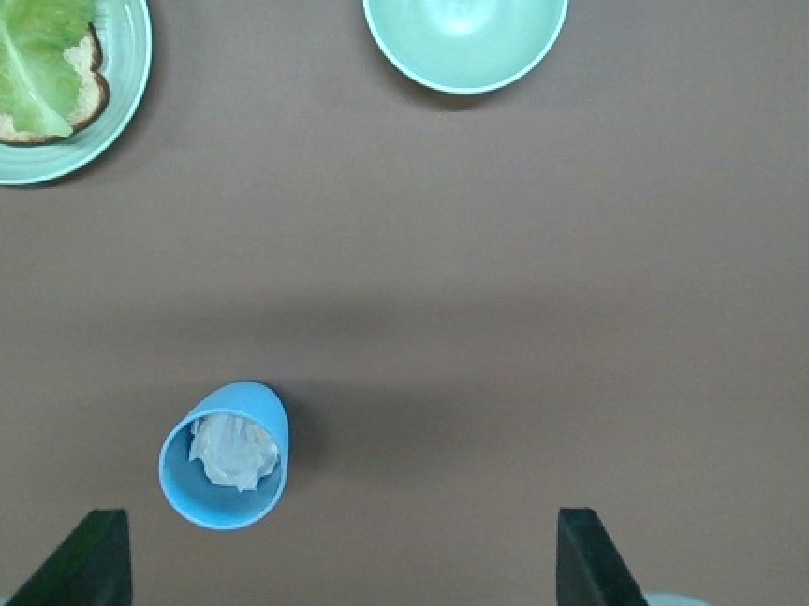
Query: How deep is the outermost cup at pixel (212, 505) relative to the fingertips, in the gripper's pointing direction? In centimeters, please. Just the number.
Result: 30.3
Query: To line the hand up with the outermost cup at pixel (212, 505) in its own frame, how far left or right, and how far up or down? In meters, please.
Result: left: 0.109; down: 0.134
